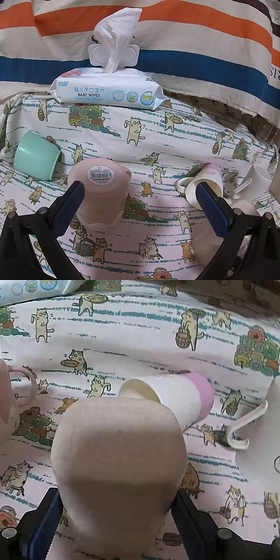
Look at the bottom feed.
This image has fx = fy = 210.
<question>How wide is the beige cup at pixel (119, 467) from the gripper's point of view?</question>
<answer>approx. 2.4 inches</answer>
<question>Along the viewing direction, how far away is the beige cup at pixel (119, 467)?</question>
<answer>approx. 3.4 inches</answer>
